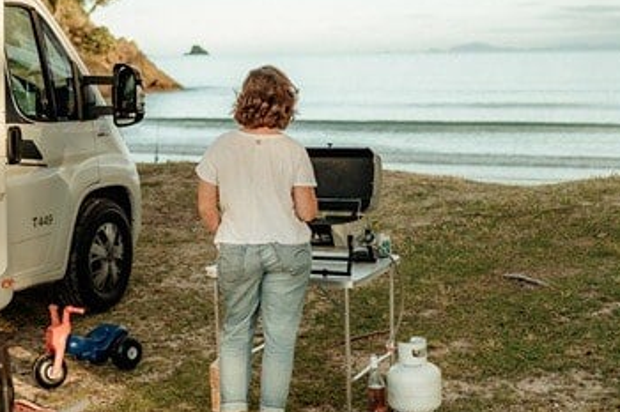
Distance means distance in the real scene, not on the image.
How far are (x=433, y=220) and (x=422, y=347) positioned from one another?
624 centimetres

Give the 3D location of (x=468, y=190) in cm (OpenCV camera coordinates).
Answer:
(200, -21, 1484)

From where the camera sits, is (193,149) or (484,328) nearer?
(484,328)

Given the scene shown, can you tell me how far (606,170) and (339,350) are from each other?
24.5m

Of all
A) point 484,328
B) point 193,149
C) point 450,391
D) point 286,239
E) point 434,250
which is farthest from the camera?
point 193,149

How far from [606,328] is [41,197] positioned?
4058 millimetres

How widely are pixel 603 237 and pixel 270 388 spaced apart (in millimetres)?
6233

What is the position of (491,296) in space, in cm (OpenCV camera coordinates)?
(143, 71, 934)

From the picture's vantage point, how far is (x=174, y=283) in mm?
9981

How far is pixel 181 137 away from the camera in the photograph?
1527 inches

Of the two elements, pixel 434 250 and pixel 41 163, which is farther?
pixel 434 250

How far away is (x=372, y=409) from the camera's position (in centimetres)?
643

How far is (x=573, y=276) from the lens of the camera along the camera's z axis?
994 cm

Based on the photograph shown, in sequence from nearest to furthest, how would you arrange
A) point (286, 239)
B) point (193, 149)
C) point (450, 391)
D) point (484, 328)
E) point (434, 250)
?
point (286, 239) → point (450, 391) → point (484, 328) → point (434, 250) → point (193, 149)

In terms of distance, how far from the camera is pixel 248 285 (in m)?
5.87

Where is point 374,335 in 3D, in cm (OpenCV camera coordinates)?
(46, 93, 850)

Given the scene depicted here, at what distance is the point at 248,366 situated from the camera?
6178 millimetres

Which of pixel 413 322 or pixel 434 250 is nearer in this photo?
pixel 413 322

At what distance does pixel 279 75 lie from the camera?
5758 mm

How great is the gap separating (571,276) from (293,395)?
3747 mm

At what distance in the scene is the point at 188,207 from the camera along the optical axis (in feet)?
44.7

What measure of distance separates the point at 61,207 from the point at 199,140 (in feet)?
96.9

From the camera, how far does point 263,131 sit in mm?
5793
